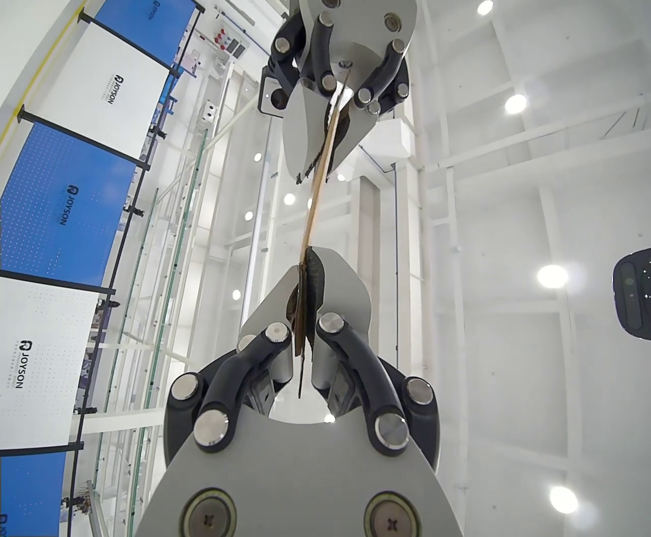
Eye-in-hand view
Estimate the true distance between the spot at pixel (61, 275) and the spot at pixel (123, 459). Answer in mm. 3922 mm.
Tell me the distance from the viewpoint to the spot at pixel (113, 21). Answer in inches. 84.9 in.
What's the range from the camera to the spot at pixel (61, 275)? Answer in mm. 2023 mm.
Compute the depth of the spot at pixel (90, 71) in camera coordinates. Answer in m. 2.193 m.
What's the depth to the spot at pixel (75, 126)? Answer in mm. 2132 mm.
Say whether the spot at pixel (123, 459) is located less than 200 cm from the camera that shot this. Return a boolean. False
